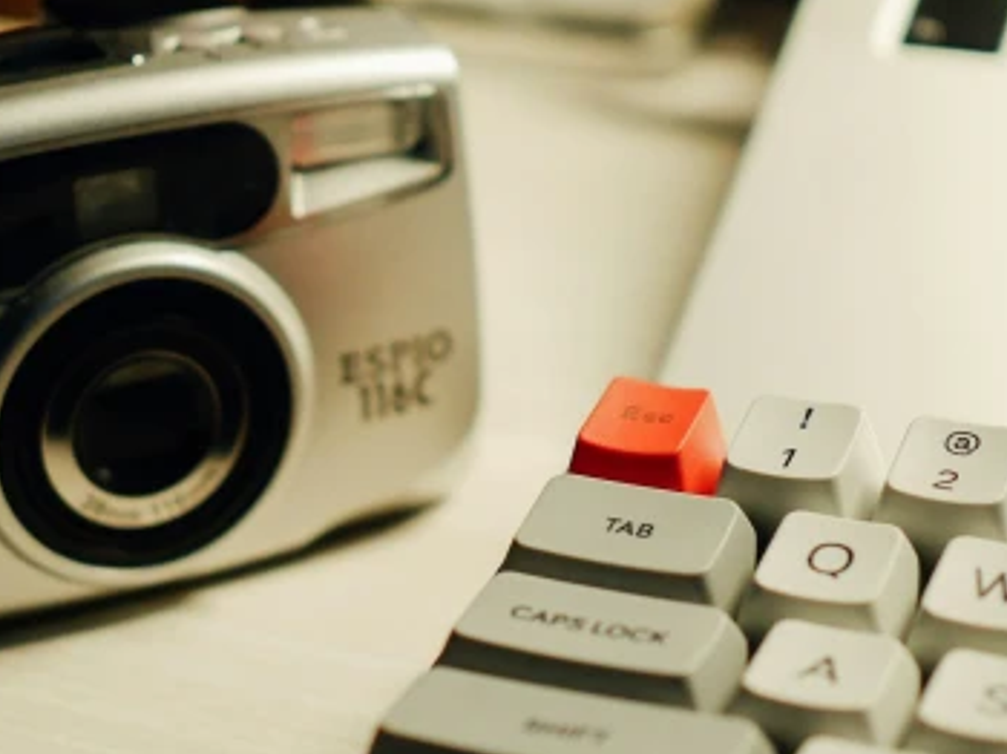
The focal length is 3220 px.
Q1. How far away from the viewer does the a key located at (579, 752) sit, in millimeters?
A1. 338 millimeters

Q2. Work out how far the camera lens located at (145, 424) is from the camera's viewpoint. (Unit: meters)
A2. 0.413 meters

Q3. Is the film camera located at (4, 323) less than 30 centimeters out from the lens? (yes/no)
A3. No

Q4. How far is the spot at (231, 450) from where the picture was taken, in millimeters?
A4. 419 millimeters

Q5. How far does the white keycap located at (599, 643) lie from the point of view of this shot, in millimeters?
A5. 351 millimeters

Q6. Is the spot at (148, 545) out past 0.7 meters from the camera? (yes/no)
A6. No

